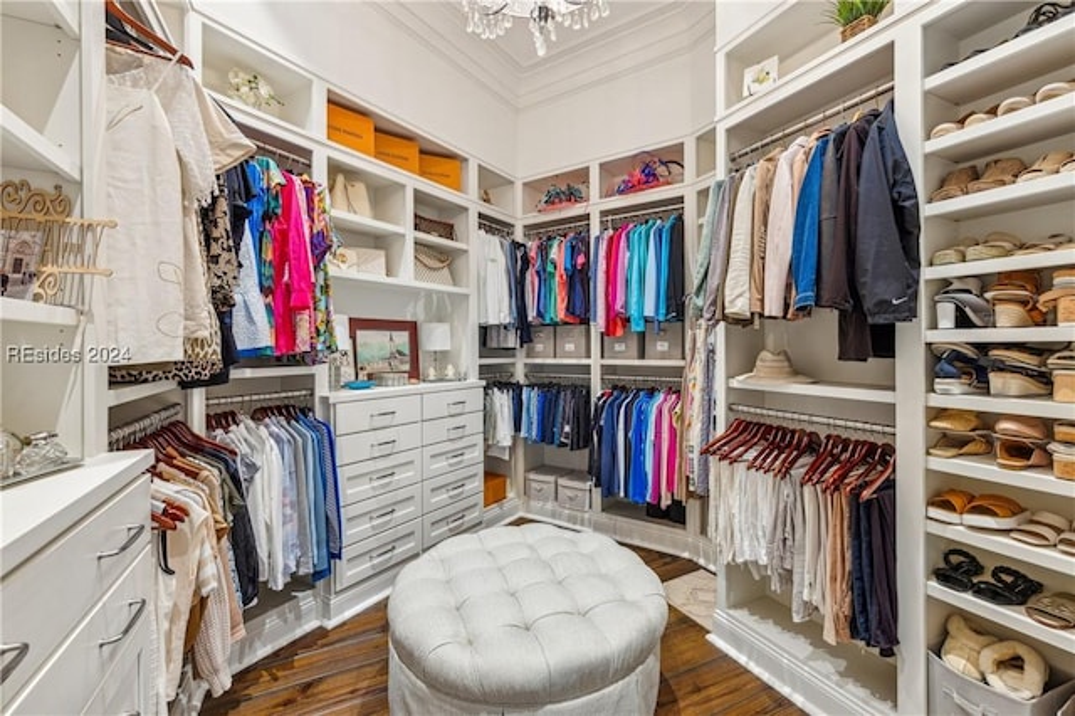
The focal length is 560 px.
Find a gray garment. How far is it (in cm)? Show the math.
Location: (719, 252)
Opposite edges: (709, 323), (731, 175)
Size in pixels = √((731 − 709)² + (323 − 175)²) = 150 px
Real size ≈ 61.4 cm
Distance from the camera = focal length × real size / size in pixels = 560 × 61.4 / 150 = 229.2 cm
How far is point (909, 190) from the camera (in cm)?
175.7
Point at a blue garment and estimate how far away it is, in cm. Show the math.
Location: (808, 232)
Opposite edges: (800, 310), (818, 140)
Size in pixels = √((818 − 800)² + (310 − 140)²) = 171 px
Real size ≈ 58.7 cm
Distance from the camera = focal length × real size / size in pixels = 560 × 58.7 / 171 = 192.2 cm
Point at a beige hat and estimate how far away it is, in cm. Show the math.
Location: (775, 370)
Opposite edges: (741, 375), (815, 380)
Size in pixels = √((815 − 741)² + (380 − 375)²) = 74 px
Real size ≈ 30.3 cm
Distance from the camera = focal length × real size / size in pixels = 560 × 30.3 / 74 = 229.3 cm
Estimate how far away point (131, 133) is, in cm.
153.0
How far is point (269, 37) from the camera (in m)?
2.49
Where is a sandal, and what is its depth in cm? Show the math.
Location: (1006, 587)
Opposite edges: (971, 589), (1040, 585)
Size in pixels = √((1040 − 971)² + (589 − 585)²) = 69 px
Real size ≈ 20.5 cm
Distance from the camera = focal length × real size / size in pixels = 560 × 20.5 / 69 = 166.4 cm
